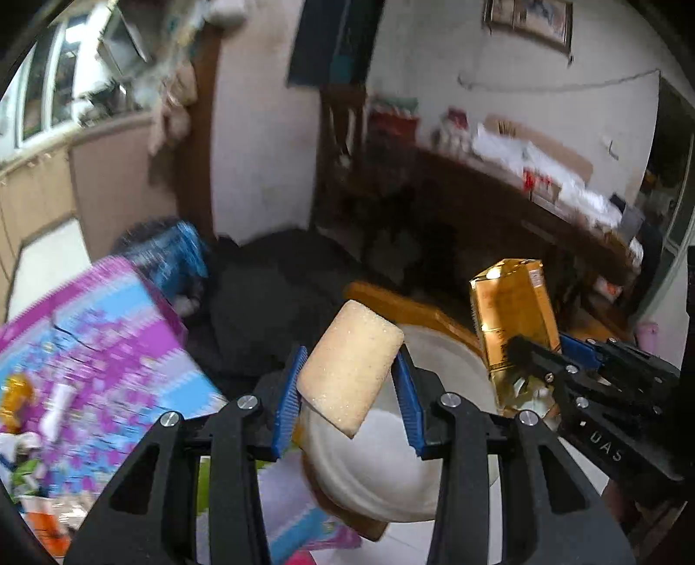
Input: Width of the tan sponge-like block please. (in centimetres)
Output: 3.0 centimeters
Input: The dark sideboard is how far from the camera in centimetres?
Output: 53.5 centimeters
Input: What is the distance between the camera and the white round bin @ (387, 474) in centimetres?
Output: 34.4 centimeters
Input: Which is at a greater distance from the camera, the tan sponge-like block or the blue bin @ (174, 257)?
Output: the blue bin
